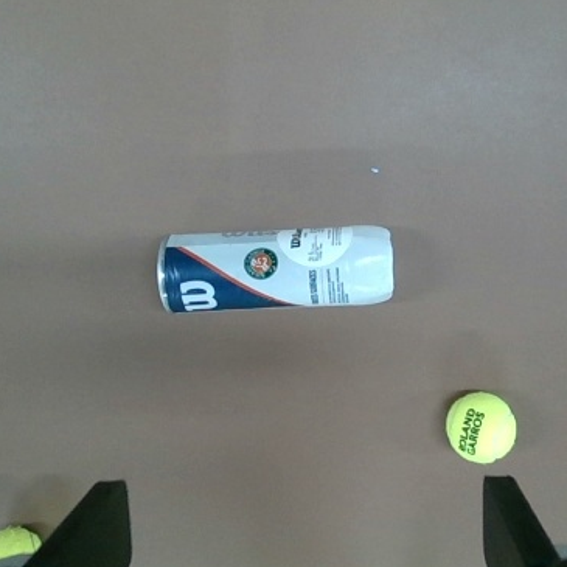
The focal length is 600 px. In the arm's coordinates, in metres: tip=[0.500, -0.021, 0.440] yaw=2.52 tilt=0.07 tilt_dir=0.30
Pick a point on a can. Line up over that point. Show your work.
Can: at (331, 266)
Spot straight below the gripper: (347, 263)
Error right in the picture ≈ -0.014 m
Error up in the picture ≈ -0.003 m
Picture right, in the arm's axes = (cos(yaw), sin(yaw)) = (cos(2.52), sin(2.52)) = (-0.813, 0.582)
Picture up, in the arm's axes = (-sin(yaw), cos(yaw)) = (-0.582, -0.813)
Move = error right × picture right + error up × picture up = -0.014 × (-0.813, 0.582) + (-0.003) × (-0.582, -0.813) = (0.013, -0.006) m
New position = tip + move = (0.500, -0.021) + (0.013, -0.006) = (0.513, -0.027) m
Distance to move = √(0.013² + (-0.006)²) = 0.014 m
Lined up before moving (within 0.02 m)? 0.014 < 0.02, so yes
